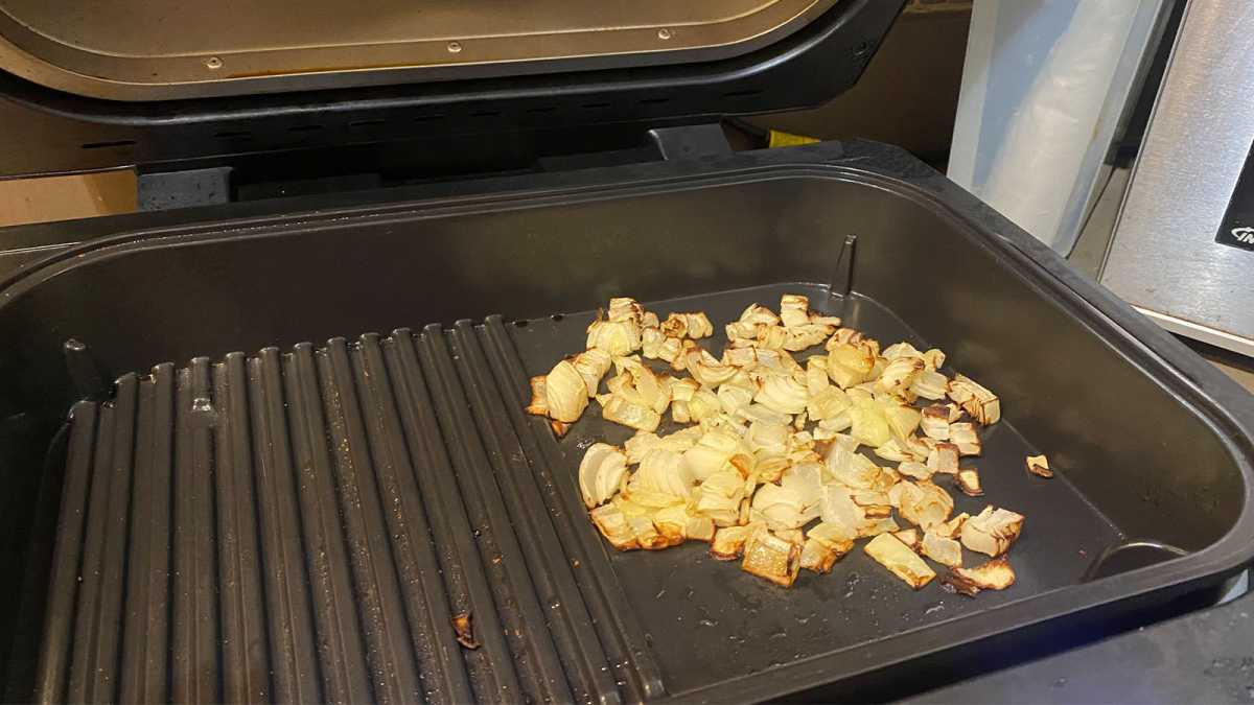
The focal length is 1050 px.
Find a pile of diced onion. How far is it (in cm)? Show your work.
Position in the image: (783, 445)
Opposite edges: (534, 385), (1049, 475)
Size in pixels = √((1049 − 534)² + (475 − 385)²) = 523 px
Physical size ≈ 19.8 cm
Distance from the camera = focal length × physical size / size in pixels = 1050 × 19.8 / 523 = 39.8 cm
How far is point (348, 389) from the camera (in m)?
0.406
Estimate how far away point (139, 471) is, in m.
0.371
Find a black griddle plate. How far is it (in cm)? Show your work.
Position in the image: (438, 532)
Opposite edges: (62, 532), (1115, 540)
Size in pixels = √((1115 − 62)² + (540 − 532)²) = 1053 px
Physical size ≈ 35.3 cm
Distance from the camera = focal length × physical size / size in pixels = 1050 × 35.3 / 1053 = 35.2 cm
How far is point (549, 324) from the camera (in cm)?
44.9
